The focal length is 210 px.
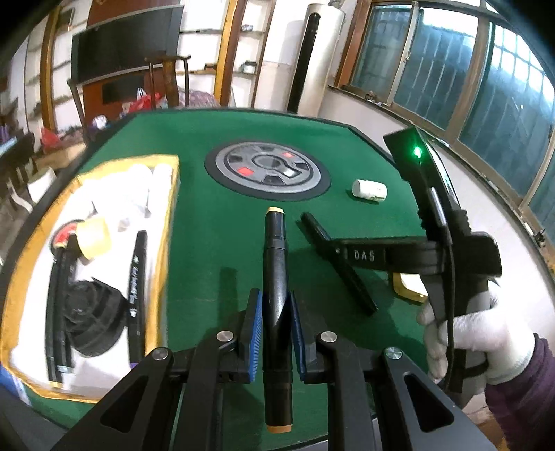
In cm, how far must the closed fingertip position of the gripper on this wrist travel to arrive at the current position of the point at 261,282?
7.4

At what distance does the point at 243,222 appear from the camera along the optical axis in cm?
25.6

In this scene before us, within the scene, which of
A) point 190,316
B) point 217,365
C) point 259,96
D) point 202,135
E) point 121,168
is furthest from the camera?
point 259,96

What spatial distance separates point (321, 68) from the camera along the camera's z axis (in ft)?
4.77

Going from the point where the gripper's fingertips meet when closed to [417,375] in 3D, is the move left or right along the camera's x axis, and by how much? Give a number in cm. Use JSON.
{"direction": "right", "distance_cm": 4.8}

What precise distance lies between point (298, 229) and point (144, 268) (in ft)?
0.60

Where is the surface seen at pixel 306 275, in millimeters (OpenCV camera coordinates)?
(33, 38, 219)

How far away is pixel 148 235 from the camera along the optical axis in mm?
208

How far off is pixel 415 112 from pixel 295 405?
5.665 ft

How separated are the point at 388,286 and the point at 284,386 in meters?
0.19

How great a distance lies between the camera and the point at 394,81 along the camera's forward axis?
1114 millimetres

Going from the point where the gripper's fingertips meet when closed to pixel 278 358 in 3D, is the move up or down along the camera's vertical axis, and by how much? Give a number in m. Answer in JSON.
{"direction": "down", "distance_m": 0.025}

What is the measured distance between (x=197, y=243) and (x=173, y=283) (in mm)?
55

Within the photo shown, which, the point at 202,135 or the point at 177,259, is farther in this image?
the point at 202,135

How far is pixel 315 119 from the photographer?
0.70 metres

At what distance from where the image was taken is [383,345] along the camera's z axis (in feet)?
0.57

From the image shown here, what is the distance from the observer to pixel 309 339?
7.6 cm

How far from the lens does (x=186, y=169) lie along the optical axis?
0.32 metres

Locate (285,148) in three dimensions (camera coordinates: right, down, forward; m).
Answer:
(0.026, -0.199, 0.439)

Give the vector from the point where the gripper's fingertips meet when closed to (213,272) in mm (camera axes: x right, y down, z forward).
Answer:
(-59, -3, 70)

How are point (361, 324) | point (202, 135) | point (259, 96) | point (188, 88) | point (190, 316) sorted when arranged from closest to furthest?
point (190, 316), point (361, 324), point (202, 135), point (188, 88), point (259, 96)

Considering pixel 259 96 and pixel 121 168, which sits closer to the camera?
pixel 121 168

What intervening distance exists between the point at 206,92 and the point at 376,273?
7.620ft

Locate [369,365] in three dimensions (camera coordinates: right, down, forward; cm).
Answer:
(3.5, 4.6, 6.3)

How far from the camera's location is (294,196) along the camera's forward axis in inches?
12.29

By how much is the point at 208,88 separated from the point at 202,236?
223.4cm

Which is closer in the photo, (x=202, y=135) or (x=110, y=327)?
(x=110, y=327)
